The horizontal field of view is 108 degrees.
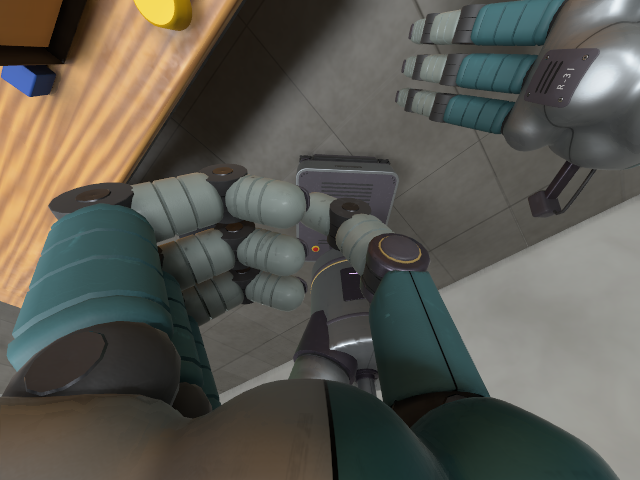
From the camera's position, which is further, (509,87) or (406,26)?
(406,26)

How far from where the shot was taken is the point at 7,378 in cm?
317.0

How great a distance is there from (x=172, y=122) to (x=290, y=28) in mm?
773

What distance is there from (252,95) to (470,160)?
1.312m

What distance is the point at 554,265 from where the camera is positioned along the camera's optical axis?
1.680 meters

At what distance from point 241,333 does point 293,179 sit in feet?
6.271

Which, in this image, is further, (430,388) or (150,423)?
(430,388)

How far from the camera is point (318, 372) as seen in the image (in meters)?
0.601

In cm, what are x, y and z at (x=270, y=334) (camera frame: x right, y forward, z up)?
(-54.8, 259.5, -104.7)

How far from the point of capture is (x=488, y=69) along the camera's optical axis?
22.9 centimetres

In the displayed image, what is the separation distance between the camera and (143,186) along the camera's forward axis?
0.350ft

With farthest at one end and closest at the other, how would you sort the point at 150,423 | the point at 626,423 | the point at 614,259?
the point at 614,259
the point at 626,423
the point at 150,423

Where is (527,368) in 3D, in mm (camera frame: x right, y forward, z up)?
(1297, 1464, -803)

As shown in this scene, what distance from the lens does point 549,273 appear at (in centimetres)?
167.2

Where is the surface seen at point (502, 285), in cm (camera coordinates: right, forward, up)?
(142.8, 183.2, -35.6)

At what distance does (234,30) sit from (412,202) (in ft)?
4.408

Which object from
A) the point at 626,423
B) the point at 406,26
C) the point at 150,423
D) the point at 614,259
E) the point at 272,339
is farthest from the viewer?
the point at 272,339

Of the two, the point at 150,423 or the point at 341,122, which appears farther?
the point at 341,122

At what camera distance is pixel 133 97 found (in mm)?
547

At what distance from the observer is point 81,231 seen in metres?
0.077

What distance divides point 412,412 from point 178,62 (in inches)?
27.73

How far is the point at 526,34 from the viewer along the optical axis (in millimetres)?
202

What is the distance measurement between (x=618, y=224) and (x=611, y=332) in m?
0.766
